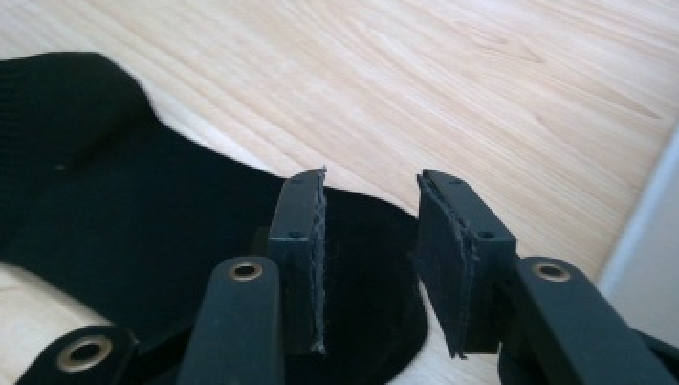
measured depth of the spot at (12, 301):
6.1 in.
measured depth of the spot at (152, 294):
6.3 in.
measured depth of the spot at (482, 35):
10.6 in.
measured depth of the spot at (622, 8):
11.9 in.
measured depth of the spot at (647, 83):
10.0 in.
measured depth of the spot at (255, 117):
8.4 in.
